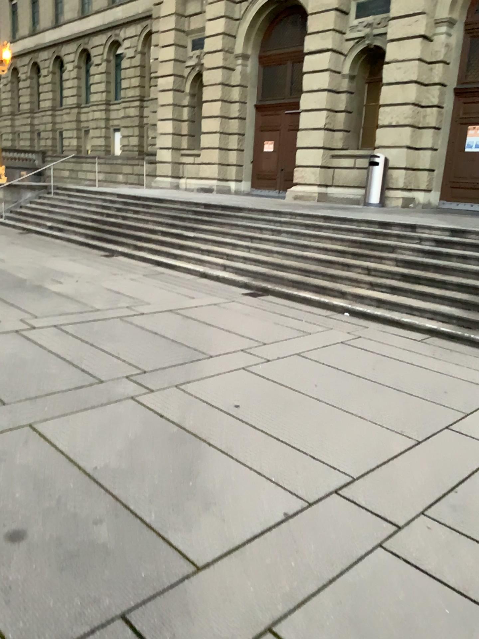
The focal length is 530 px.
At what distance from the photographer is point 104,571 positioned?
2168 millimetres

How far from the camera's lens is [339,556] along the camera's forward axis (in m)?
2.36

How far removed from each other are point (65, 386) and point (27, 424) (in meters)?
0.66

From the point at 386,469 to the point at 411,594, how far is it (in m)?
1.03

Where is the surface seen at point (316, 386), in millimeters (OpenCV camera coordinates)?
(654, 622, 4426)

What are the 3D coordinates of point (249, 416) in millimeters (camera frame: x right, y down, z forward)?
(78, 739, 3750)

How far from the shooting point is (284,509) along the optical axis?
8.81 ft

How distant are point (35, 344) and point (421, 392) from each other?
347 cm

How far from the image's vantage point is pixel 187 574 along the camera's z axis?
2.19 metres

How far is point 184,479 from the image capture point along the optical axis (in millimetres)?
2885

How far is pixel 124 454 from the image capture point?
3.10 metres

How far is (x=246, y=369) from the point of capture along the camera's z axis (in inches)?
187

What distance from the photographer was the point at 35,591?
203cm

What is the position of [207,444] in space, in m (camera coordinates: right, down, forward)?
(-0.20, 0.82, 3.30)

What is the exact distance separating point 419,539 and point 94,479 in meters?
1.66

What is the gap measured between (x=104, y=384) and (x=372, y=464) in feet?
6.92

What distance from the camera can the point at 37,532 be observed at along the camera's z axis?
93.8 inches

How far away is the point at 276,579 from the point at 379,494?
3.01 feet
